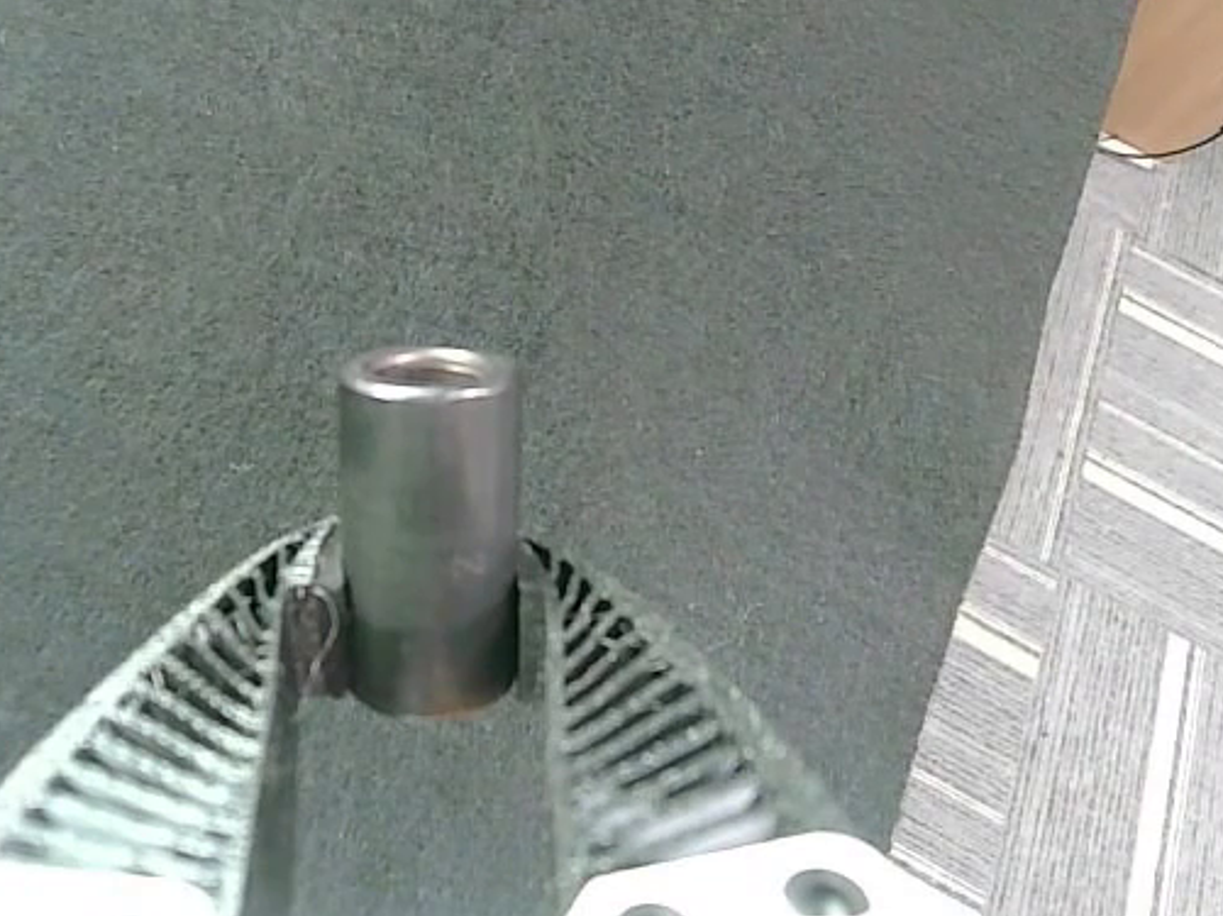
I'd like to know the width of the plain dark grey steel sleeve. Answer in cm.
1.9 cm.
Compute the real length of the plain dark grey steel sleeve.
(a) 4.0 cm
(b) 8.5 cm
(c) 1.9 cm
(a) 4.0 cm
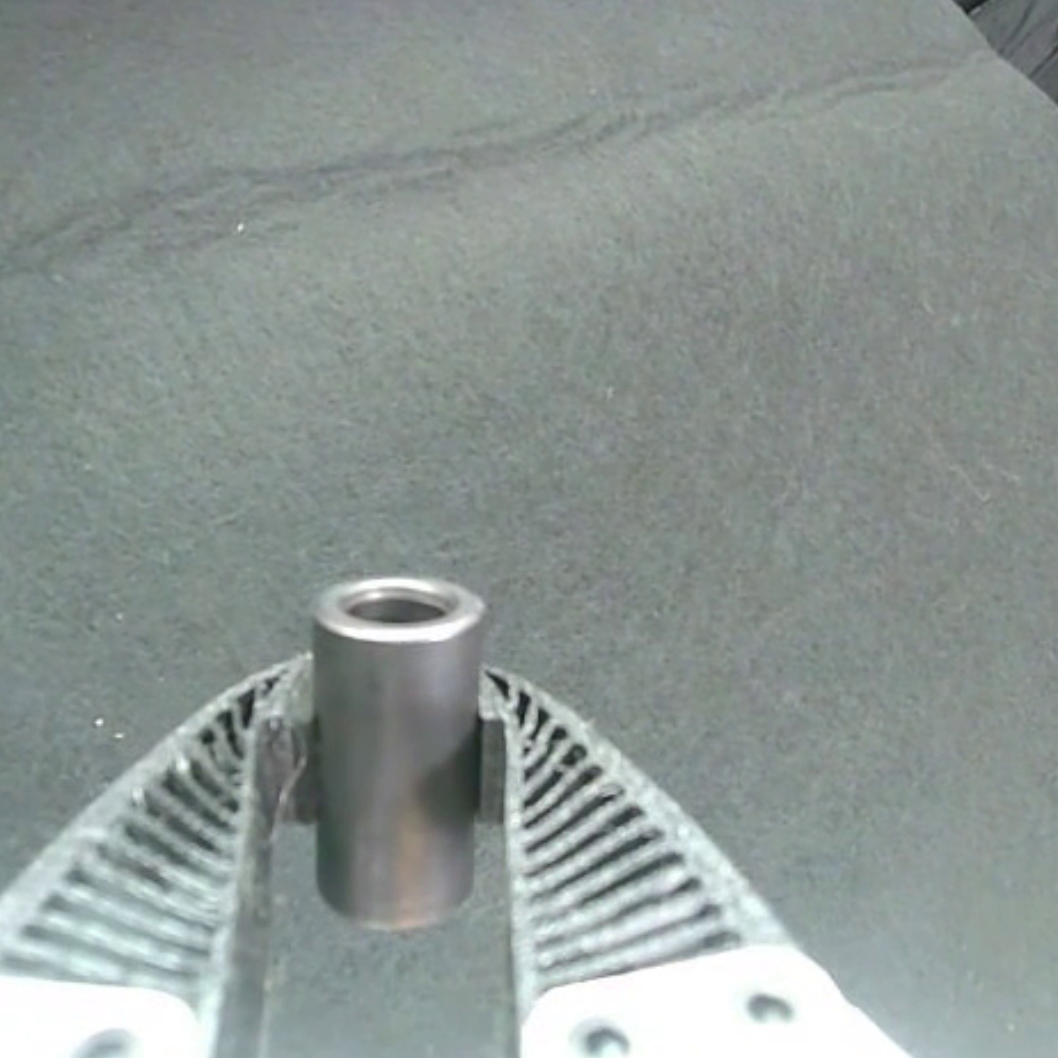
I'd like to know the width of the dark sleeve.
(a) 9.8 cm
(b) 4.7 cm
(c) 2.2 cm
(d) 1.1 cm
(c) 2.2 cm
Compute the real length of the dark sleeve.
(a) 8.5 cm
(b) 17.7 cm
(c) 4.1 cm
(c) 4.1 cm
